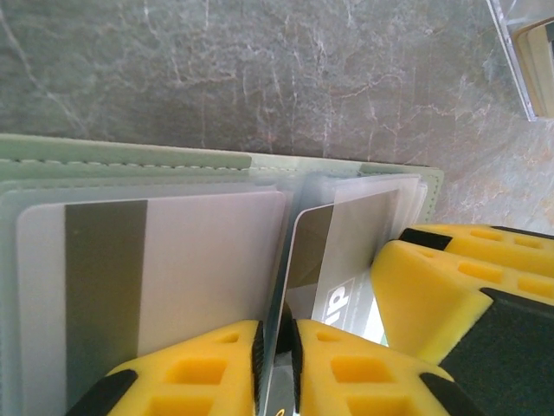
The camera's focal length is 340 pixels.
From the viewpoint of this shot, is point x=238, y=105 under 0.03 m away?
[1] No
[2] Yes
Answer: 1
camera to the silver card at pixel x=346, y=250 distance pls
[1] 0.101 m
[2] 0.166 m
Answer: 1
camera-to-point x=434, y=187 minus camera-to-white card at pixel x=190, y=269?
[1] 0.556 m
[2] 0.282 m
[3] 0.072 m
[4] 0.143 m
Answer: 3
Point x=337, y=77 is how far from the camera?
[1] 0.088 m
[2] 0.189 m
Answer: 1
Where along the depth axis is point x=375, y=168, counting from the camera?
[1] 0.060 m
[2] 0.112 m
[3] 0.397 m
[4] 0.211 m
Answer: 2
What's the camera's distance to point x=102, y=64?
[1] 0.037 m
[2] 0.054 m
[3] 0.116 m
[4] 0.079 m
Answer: 2
